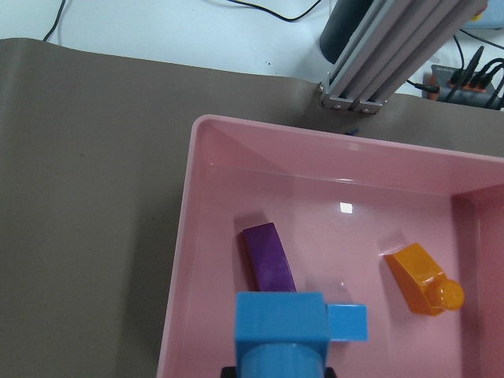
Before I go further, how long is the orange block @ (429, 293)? Around 6.7 cm
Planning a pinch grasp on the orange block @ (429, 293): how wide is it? Around 4.5 cm
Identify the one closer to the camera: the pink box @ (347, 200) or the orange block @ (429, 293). The orange block
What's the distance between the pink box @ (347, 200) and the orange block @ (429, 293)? Around 11.9 cm
